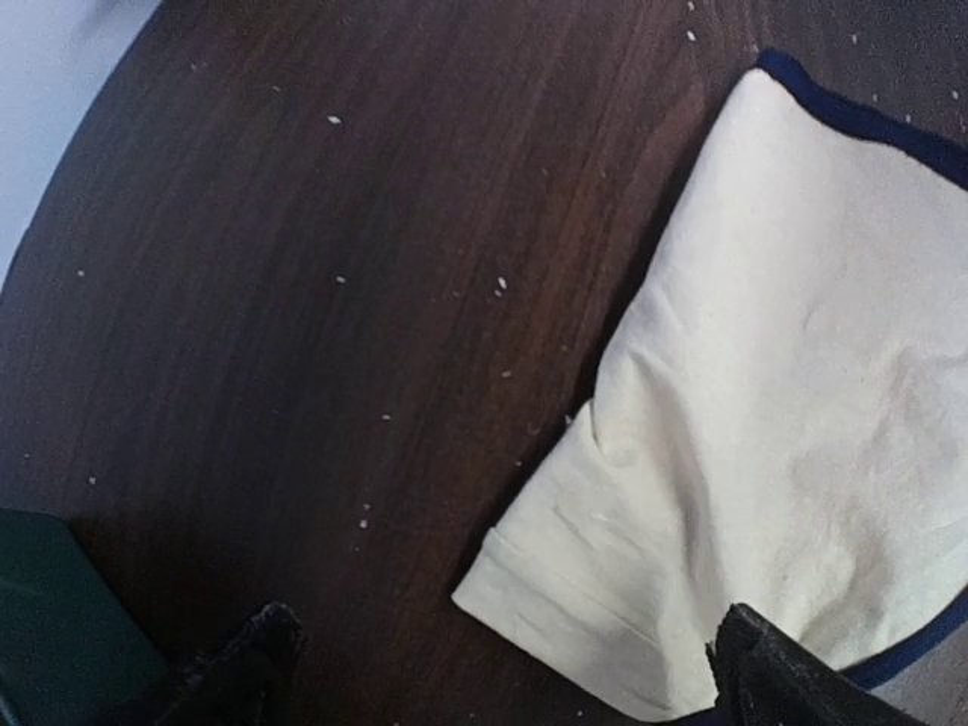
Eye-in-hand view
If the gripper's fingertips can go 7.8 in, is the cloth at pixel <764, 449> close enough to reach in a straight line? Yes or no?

Yes

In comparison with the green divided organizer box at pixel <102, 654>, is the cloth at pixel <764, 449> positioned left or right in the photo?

Right

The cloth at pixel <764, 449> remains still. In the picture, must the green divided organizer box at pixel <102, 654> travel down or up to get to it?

Up

